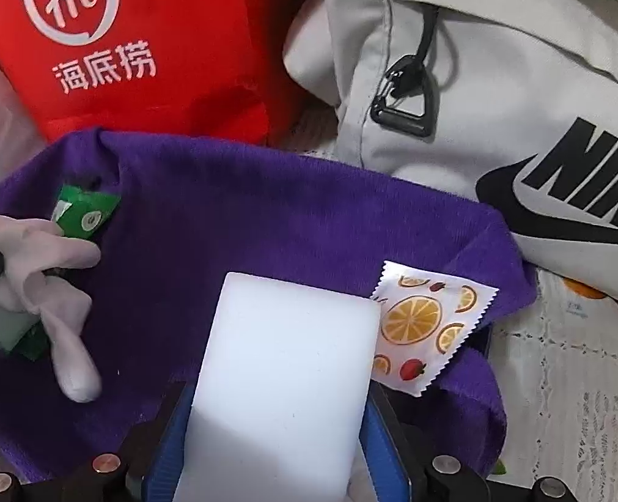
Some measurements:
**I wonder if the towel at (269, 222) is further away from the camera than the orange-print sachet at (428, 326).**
yes

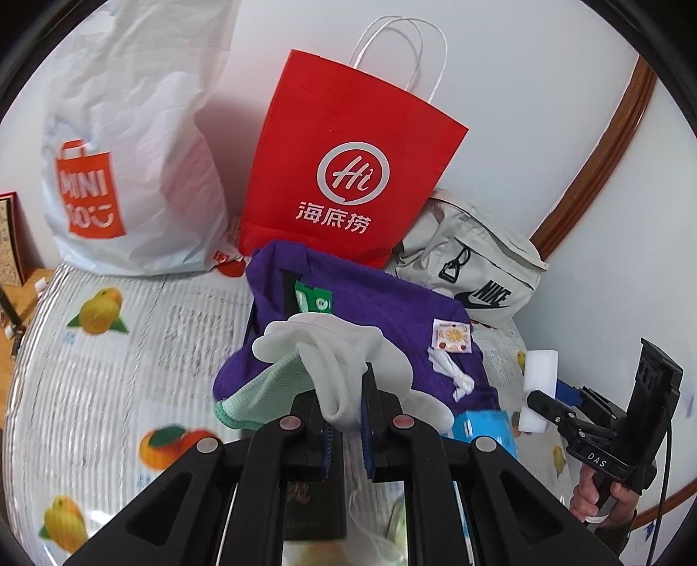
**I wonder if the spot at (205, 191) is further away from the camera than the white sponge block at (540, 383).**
yes

